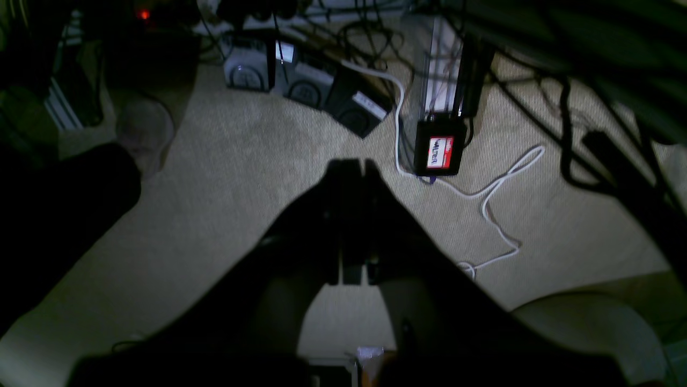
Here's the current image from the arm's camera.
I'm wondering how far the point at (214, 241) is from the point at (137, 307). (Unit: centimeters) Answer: Roughly 50.0 centimetres
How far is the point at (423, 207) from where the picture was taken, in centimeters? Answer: Roughly 83.0 centimetres
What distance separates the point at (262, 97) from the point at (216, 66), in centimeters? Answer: Roughly 10.8 centimetres
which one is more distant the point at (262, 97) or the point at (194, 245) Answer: The point at (194, 245)
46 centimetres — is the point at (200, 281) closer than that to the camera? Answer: Nope
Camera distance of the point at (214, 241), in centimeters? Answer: Roughly 89.2 centimetres
